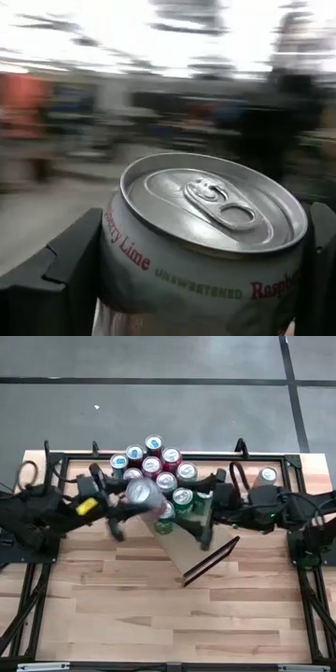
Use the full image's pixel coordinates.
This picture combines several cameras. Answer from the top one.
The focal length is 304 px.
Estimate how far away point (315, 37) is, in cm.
410.3
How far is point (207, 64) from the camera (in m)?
4.94
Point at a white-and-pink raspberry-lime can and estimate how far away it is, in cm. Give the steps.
Position in the image: (203, 243)
Edge pixels: (100, 240), (300, 259)
Span in the image = sqrt((300 - 100)**2 + (259 - 240)**2) = 201 px
Physical span ~ 5.7 cm
Distance from the camera = focal length * physical span / span in the image = 304 * 5.7 / 201 = 8.6 cm
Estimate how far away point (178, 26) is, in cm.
493.3
